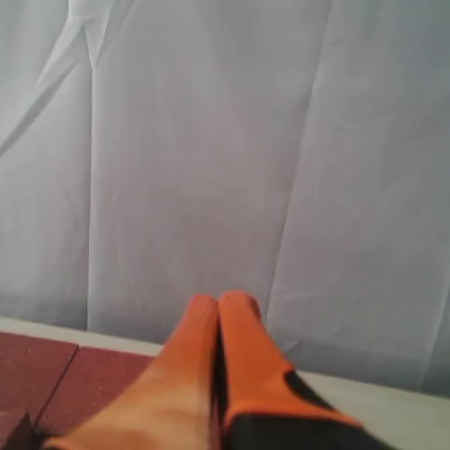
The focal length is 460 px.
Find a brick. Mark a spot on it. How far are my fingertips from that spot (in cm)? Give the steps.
Where the fingertips would meet: at (219, 327), depth ≈ 12.0 cm
Brick: at (97, 374), depth ≈ 48.5 cm
Forward = object depth - fingertip depth = 48.5 - 12.0 = 36.5 cm
Right of the fingertips ≈ -12.9 cm
Down from the fingertips ≈ 14.5 cm
Straight-line distance = √(forward² + right² + down²) = √(36.5² + (-12.9)² + 14.5²) = 41.3 cm
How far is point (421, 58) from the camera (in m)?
0.48
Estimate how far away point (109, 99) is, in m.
0.55
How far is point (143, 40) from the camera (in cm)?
51.8
